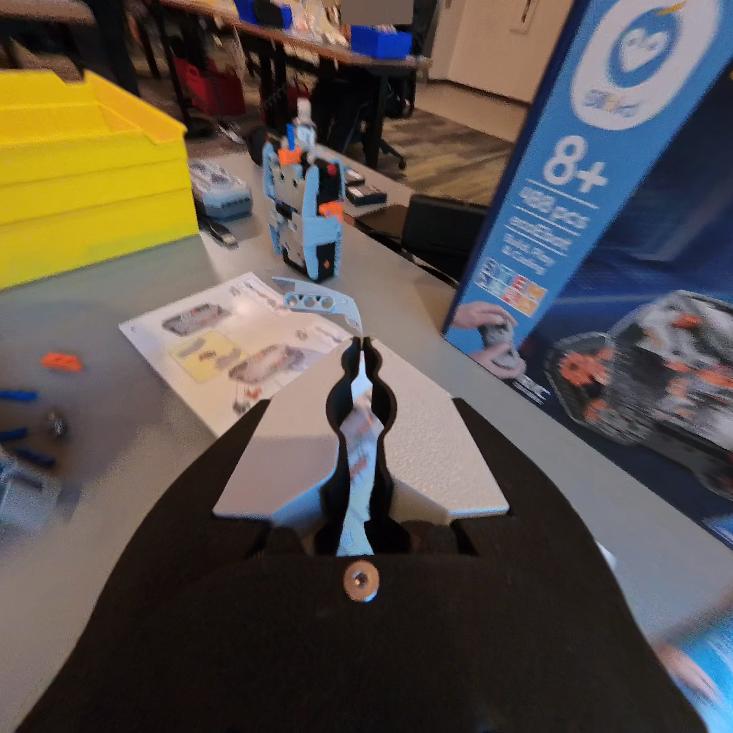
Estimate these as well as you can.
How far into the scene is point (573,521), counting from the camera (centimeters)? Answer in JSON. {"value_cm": 6.2}
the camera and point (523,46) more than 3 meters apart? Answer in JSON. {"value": true}
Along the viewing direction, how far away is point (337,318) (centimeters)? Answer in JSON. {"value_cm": 29.0}
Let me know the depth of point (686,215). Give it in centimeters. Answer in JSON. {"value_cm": 13.8}
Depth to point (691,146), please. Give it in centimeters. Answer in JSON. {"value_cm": 12.8}
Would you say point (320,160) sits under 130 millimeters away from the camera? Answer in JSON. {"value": false}
